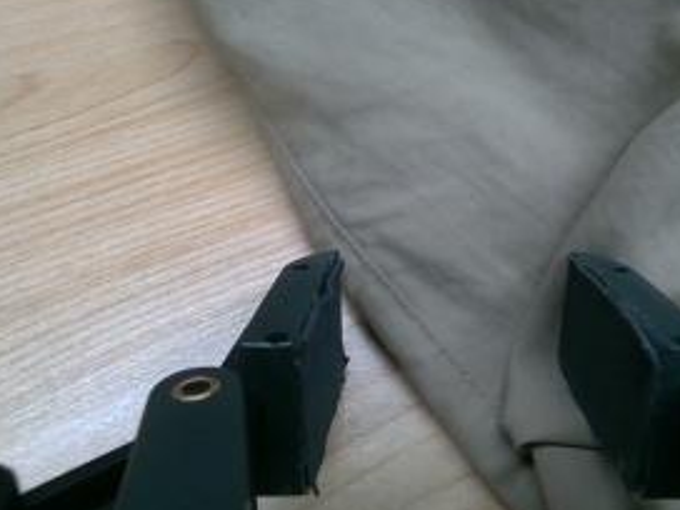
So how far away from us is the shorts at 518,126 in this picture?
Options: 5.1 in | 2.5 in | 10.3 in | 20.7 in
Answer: 5.1 in
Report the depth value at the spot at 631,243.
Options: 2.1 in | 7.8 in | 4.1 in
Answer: 4.1 in
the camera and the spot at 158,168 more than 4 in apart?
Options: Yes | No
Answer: Yes
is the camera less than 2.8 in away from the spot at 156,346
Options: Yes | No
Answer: No
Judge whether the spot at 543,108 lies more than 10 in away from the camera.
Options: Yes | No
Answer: No
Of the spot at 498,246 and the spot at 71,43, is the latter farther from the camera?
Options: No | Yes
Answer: Yes
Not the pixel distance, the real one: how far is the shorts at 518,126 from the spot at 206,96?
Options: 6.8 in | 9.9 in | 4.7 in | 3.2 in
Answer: 3.2 in
